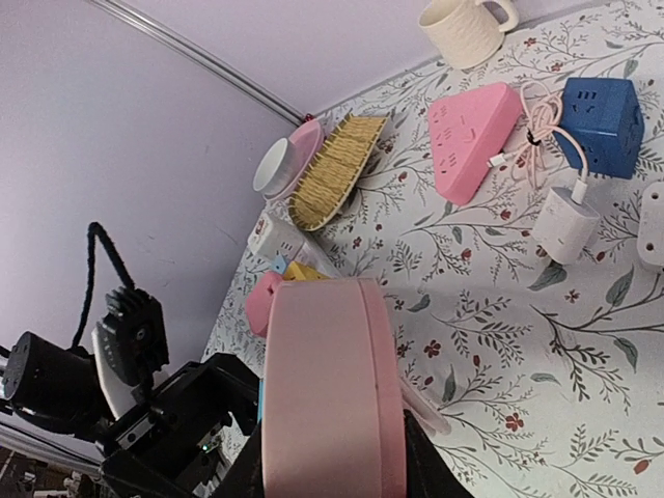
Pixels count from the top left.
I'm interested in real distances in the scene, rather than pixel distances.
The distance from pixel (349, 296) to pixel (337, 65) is 0.69 metres.
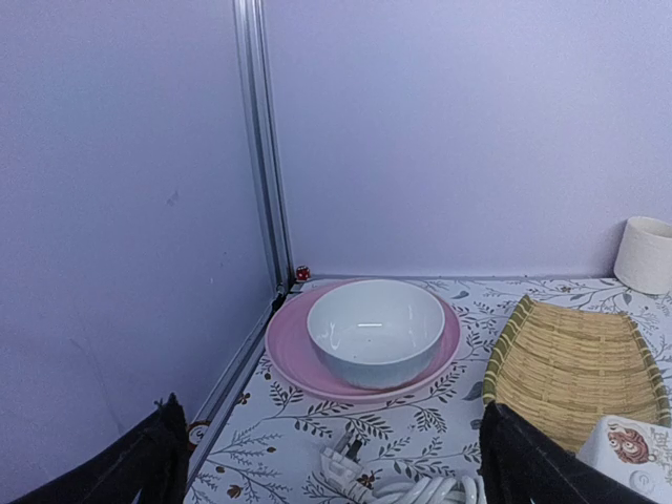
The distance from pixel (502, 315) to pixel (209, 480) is 0.35 metres.
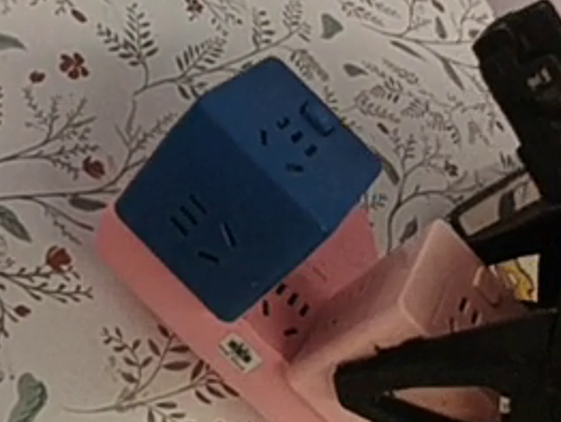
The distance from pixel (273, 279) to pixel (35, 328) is 0.11 metres.
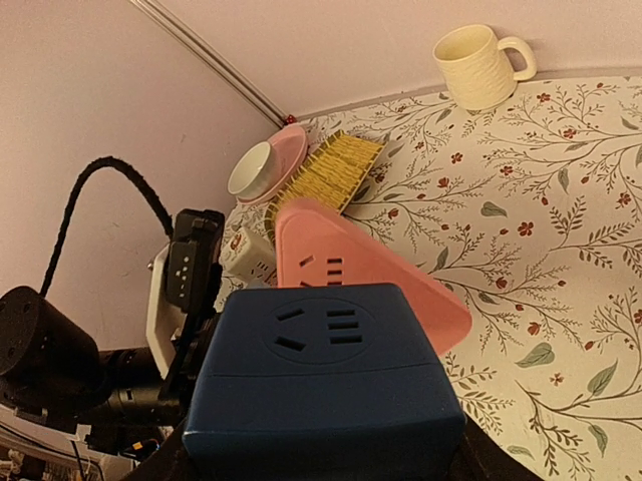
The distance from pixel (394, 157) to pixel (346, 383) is 0.44 metres.
